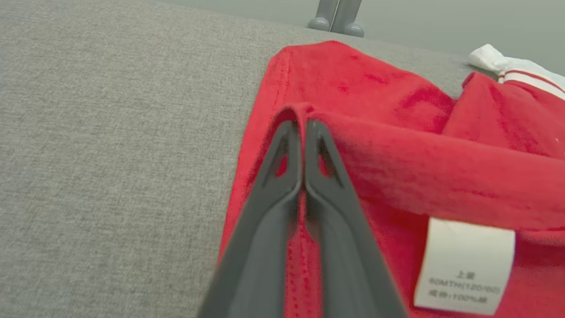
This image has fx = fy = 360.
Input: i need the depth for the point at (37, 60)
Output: About 22.1cm
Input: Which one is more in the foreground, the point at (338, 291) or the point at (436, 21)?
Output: The point at (338, 291)
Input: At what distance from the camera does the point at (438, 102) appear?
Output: About 24.6cm
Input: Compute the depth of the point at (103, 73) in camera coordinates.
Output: About 22.2cm
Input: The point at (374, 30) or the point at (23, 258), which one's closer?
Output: The point at (23, 258)
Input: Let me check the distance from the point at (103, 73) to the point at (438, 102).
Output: About 22.3cm
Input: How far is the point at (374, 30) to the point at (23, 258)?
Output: About 62.0cm
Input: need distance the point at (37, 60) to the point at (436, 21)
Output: About 61.1cm
